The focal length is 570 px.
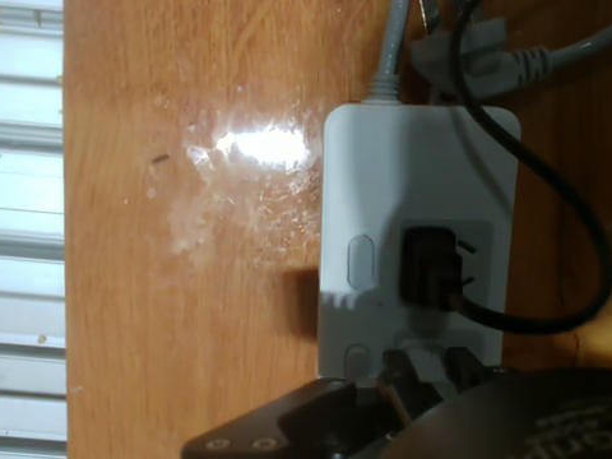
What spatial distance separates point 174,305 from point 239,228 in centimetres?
4.4

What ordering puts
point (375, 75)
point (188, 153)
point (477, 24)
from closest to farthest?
1. point (477, 24)
2. point (375, 75)
3. point (188, 153)

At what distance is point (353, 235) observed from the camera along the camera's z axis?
8.17 inches

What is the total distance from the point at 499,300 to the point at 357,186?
0.223 ft

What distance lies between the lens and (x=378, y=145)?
201 mm

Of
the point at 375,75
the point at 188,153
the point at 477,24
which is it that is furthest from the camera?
the point at 188,153

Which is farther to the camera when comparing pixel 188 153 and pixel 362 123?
pixel 188 153

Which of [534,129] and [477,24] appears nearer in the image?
[477,24]

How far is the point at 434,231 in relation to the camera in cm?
20.3

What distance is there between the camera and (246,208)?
0.240 metres

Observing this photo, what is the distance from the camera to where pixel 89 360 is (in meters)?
0.256

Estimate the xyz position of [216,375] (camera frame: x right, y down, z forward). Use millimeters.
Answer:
(-39, 64, 255)

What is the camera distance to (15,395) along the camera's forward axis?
0.263m

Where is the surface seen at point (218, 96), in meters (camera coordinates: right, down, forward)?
(-0.035, -0.053, 0.232)

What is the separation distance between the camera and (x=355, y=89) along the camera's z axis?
23.0cm

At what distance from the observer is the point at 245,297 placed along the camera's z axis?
247mm

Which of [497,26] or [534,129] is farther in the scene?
[534,129]

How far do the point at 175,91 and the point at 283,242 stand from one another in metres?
0.075

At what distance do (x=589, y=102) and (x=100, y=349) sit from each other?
0.751 feet

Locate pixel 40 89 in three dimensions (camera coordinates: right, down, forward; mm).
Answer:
(-106, -56, 237)

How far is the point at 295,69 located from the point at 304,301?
3.78 inches

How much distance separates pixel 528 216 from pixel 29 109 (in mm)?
208

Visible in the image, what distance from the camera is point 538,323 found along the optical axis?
0.486ft
